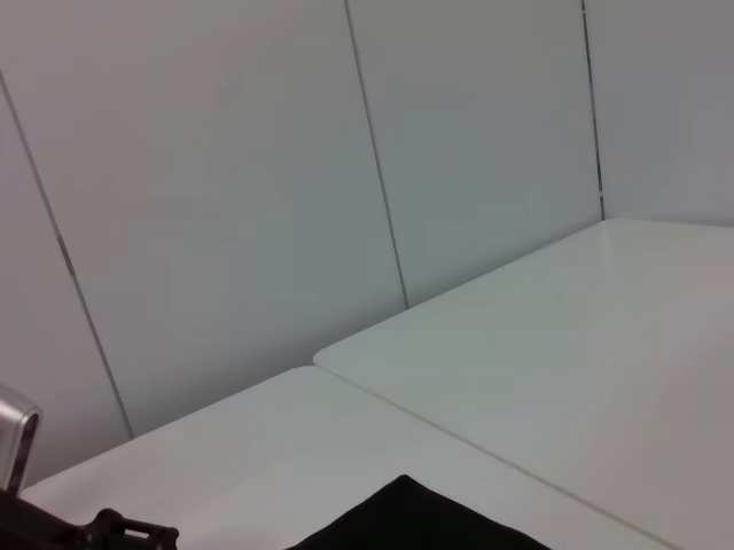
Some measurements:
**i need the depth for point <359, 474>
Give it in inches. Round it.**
It's roughly 23 inches from the lens.

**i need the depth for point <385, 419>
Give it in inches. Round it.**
It's roughly 27 inches from the lens.

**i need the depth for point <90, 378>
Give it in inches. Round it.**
It's roughly 31 inches from the lens.

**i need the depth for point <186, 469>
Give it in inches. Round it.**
It's roughly 26 inches from the lens.

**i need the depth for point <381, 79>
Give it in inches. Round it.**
It's roughly 35 inches from the lens.

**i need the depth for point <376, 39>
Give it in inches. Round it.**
It's roughly 34 inches from the lens.

